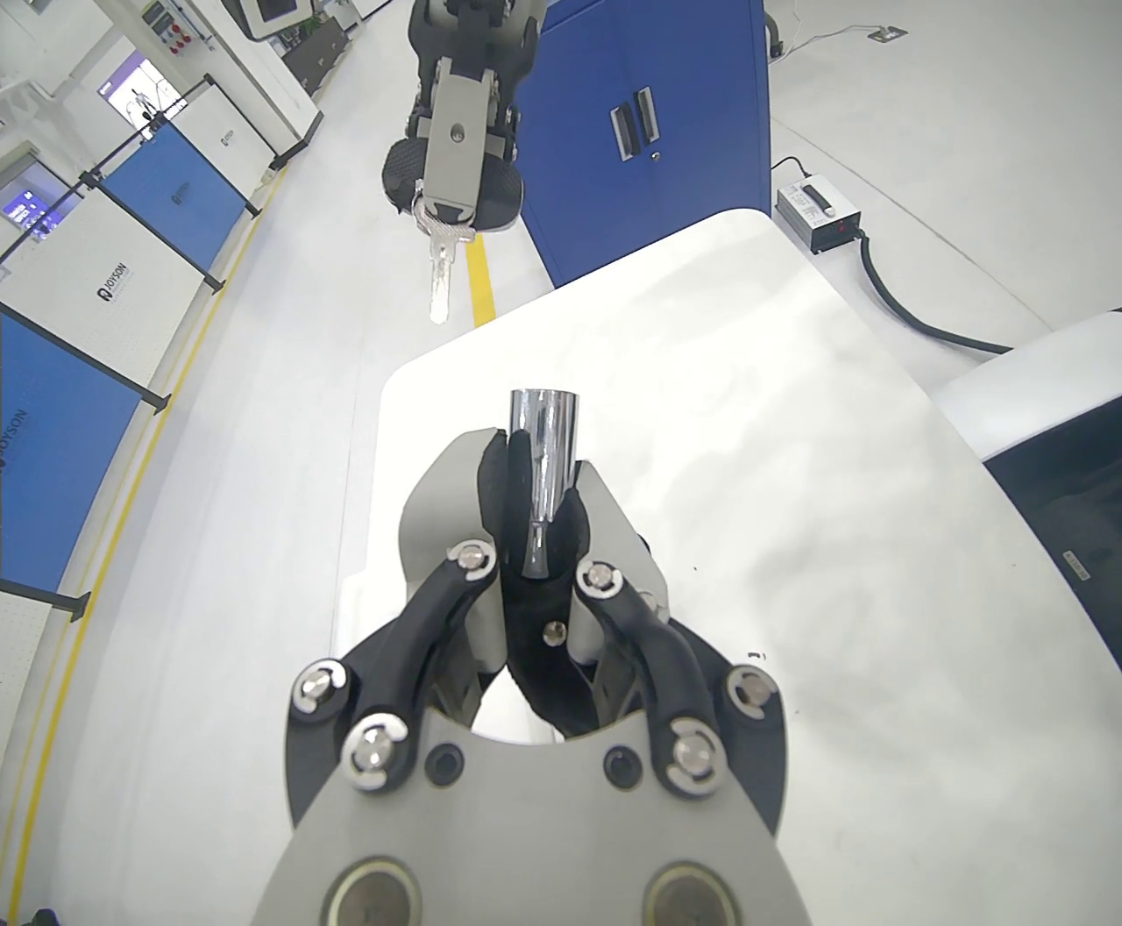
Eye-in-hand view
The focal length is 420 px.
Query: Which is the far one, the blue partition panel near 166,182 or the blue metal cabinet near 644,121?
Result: blue partition panel
